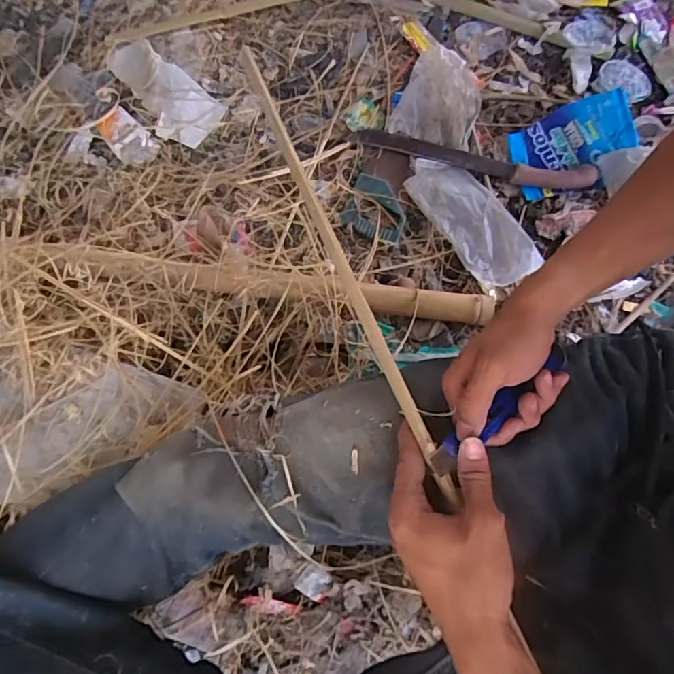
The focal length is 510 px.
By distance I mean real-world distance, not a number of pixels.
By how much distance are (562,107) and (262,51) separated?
0.54m

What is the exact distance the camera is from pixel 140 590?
531 millimetres

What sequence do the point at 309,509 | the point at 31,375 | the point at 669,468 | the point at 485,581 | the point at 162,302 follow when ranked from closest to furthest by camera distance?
the point at 485,581, the point at 669,468, the point at 309,509, the point at 31,375, the point at 162,302

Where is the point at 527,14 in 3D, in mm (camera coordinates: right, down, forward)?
(352, -595, 867)

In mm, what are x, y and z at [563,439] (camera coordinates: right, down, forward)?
(182, 80, 409)

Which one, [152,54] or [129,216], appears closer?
[129,216]

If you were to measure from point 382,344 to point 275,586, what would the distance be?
38.8cm

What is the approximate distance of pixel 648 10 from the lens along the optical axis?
837mm

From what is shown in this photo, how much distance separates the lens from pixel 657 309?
73.2 cm

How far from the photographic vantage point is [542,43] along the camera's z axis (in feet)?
2.83

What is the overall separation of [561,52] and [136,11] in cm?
80.9

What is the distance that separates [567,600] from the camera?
41.6 cm

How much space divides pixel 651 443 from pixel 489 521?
6.16 inches

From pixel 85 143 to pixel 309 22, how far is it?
1.548 feet

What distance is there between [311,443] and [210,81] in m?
0.73

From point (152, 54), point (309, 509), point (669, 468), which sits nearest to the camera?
point (669, 468)

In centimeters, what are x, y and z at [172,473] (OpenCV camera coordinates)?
(-14.3, 11.7, 46.3)

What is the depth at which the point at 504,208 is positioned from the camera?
2.556ft

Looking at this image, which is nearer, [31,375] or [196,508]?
[196,508]

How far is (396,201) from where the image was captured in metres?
0.81

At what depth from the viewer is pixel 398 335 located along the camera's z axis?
726 millimetres

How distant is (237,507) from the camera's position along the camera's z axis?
0.44 metres

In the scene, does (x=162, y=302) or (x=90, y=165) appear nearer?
(x=162, y=302)
